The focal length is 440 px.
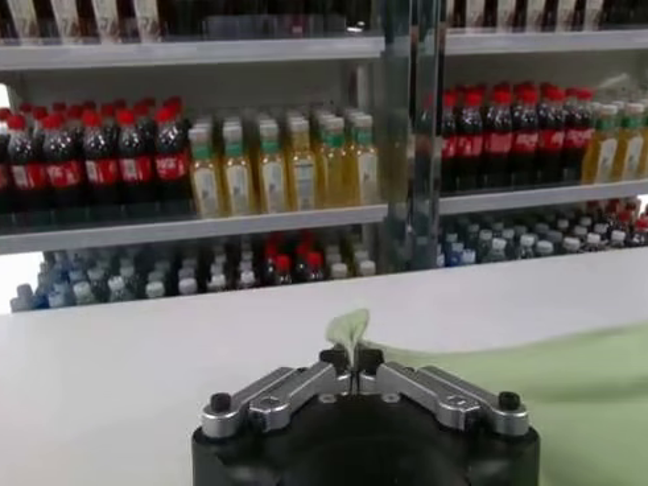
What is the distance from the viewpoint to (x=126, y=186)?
92.6 centimetres

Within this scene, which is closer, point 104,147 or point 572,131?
point 104,147

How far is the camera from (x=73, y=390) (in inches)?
12.46

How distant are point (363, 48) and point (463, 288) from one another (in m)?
0.656

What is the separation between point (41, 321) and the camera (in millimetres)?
408

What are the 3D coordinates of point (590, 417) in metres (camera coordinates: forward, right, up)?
(0.277, 0.172, -0.113)

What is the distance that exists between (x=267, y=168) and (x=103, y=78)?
0.552 m

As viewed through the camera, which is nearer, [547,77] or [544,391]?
[544,391]

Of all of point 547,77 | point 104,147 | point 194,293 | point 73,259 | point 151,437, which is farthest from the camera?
point 547,77

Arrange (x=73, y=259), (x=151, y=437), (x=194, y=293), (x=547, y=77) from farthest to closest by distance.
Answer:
(x=547, y=77) → (x=73, y=259) → (x=194, y=293) → (x=151, y=437)

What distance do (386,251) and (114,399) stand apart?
826 millimetres

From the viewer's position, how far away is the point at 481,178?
107.1 centimetres

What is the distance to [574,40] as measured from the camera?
0.987 m

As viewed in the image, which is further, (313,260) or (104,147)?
(313,260)

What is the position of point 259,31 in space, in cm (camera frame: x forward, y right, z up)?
(90.3, -13.4, 43.7)

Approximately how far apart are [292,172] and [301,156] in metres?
0.041

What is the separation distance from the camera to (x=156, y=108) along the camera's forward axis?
1165mm

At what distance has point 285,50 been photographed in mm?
890

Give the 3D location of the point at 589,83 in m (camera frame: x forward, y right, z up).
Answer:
(1.396, 0.852, 0.510)

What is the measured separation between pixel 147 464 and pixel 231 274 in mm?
840

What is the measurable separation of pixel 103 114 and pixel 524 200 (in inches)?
39.29

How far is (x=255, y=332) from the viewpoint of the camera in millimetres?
382

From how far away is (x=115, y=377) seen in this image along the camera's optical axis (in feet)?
1.081
